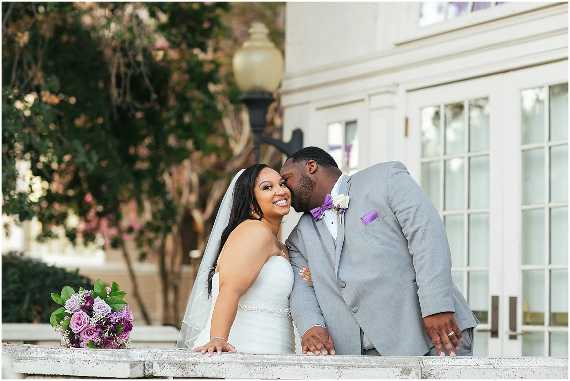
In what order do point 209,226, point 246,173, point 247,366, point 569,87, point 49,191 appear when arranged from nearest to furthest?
point 247,366 < point 246,173 < point 569,87 < point 49,191 < point 209,226

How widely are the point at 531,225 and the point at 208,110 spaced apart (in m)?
4.74

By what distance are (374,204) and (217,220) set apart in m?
1.01

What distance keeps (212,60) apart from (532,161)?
4.82 meters

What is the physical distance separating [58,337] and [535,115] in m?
4.41

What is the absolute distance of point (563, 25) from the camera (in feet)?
17.5

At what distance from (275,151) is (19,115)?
806cm

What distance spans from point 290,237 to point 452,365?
1734 mm

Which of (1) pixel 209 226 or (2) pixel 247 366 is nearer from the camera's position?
(2) pixel 247 366

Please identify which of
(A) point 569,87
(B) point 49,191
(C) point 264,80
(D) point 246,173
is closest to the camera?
(D) point 246,173

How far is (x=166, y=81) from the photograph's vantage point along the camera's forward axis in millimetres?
8945

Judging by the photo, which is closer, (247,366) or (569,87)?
(247,366)

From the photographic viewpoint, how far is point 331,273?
4.23 meters

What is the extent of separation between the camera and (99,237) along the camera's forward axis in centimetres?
1001

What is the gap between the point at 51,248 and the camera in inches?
692

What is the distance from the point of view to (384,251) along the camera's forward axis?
161 inches

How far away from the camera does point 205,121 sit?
9.17m

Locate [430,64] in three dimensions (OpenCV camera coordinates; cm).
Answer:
(130, -112, 637)

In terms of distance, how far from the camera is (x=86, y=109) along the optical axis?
8.31m

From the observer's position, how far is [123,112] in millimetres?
8969

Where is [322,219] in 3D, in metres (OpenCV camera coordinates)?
(0.23, 0.17, 4.38)

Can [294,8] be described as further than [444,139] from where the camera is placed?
Yes

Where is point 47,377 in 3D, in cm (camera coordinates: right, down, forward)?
(-109, 86, 328)
